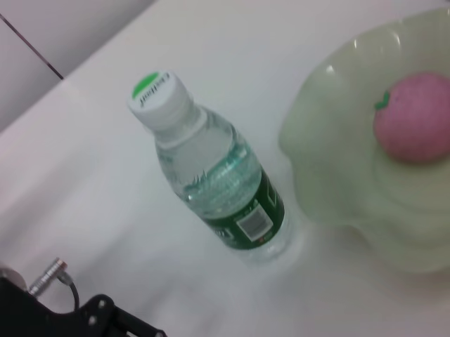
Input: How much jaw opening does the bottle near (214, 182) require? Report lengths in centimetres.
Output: ~5.8cm
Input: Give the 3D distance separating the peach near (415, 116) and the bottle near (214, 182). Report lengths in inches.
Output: ~6.0in
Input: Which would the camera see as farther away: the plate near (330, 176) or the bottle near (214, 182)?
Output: the plate
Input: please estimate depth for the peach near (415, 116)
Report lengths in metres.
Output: ~0.302m
